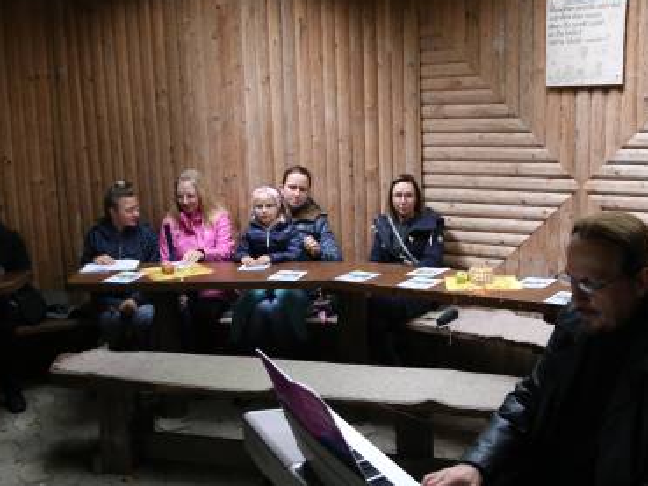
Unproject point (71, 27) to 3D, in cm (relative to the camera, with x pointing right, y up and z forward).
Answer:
(-218, 186, 726)

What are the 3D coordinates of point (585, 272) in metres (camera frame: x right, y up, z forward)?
(0.74, -0.08, 2.30)

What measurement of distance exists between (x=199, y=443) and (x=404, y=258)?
2.33 meters

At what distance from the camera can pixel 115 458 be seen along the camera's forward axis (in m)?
4.94

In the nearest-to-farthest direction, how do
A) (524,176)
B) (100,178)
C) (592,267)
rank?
1. (592,267)
2. (524,176)
3. (100,178)

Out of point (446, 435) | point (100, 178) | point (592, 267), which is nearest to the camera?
point (592, 267)

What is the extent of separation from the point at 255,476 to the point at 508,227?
289cm

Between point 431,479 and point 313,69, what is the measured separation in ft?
16.8

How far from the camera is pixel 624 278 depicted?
2.28 meters

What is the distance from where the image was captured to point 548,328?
5501 mm

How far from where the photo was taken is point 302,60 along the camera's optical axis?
6971 mm

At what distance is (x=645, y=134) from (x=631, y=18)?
31.4 inches

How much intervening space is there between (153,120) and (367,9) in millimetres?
2109

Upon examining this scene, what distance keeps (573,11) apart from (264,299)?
9.98ft

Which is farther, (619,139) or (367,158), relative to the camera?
(367,158)

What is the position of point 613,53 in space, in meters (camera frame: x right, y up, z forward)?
(2.03, 1.32, 5.75)

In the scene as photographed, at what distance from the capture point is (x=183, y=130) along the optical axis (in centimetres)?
730

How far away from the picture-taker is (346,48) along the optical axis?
6830mm

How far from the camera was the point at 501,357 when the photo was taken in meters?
6.56

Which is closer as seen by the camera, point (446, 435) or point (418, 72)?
point (446, 435)

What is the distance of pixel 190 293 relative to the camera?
21.3 ft

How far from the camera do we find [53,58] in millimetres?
7280

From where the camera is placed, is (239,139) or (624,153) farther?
(239,139)
